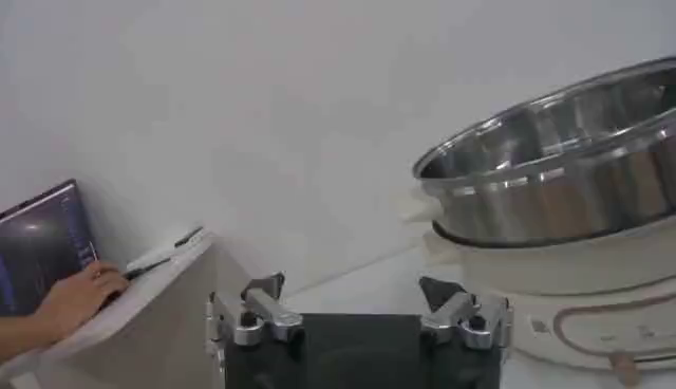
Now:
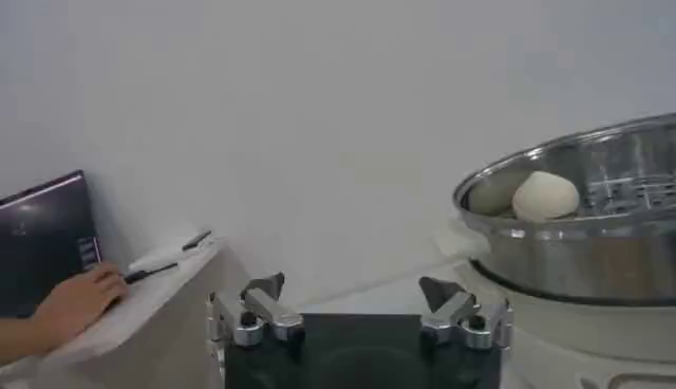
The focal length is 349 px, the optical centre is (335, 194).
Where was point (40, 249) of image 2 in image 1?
[40, 258]
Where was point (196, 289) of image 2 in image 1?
[189, 281]
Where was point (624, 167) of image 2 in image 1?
[571, 129]
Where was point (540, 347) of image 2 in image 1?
[495, 296]
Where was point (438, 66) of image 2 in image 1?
[403, 51]
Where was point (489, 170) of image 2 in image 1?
[449, 143]
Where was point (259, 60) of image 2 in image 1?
[233, 60]
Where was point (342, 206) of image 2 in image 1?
[325, 194]
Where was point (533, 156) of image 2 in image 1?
[489, 127]
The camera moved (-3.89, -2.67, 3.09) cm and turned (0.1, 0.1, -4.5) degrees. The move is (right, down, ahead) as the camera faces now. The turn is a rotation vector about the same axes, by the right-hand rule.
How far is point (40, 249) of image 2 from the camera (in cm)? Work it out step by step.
In image 1: (40, 258)
Lens distortion: small
Corrected for the turn = (40, 258) rotated by (-0.1, -0.1, 4.5) degrees = (35, 235)
Shift in y = 235 - 249 = -14 px
Pixels from centre = 235 - 194 = 41 px
Depth = (focal length · move down - pixels from centre · move ahead) / shift = (349 · (-2.67) - 41 · 3.09) / (-14) = (-931.83 - 126.69) / (-14) = -1058.52 / (-14) = 75.6 cm
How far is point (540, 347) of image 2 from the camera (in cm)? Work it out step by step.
In image 1: (495, 296)
Lens distortion: small
Corrected for the turn = (495, 296) rotated by (-0.1, -0.1, 4.5) degrees = (486, 309)
Shift in x = 486 - 540 = -54 px
Pixels from centre = 486 - 335 = 151 px
Depth = (focal length · move right - pixels from centre · move ahead) / shift = (349 · (-3.89) - 151 · 3.09) / (-54) = (-1357.61 - 466.59) / (-54) = -1824.2 / (-54) = 33.8 cm
